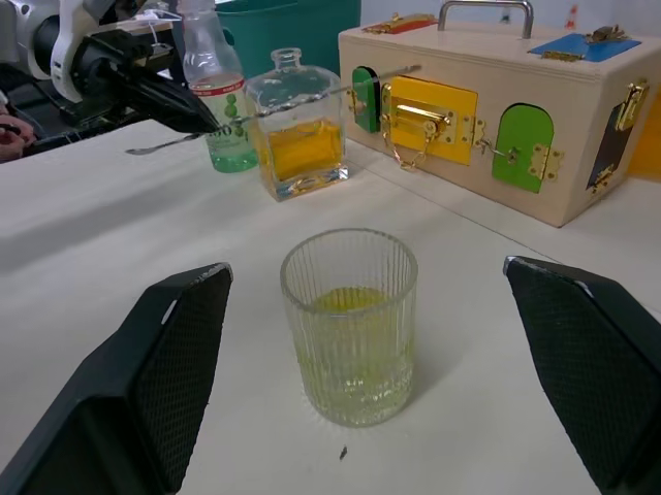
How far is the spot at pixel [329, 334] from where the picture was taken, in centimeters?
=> That's 19.1 cm.
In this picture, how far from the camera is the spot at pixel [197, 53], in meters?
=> That's 0.446 m.
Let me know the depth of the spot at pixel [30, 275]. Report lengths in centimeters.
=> Its depth is about 37.5 cm.
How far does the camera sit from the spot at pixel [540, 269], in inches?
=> Looks like 3.4 in.
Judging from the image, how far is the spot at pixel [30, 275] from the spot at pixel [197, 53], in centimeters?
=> 28.6 cm
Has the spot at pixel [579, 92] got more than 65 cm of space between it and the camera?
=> Nope.
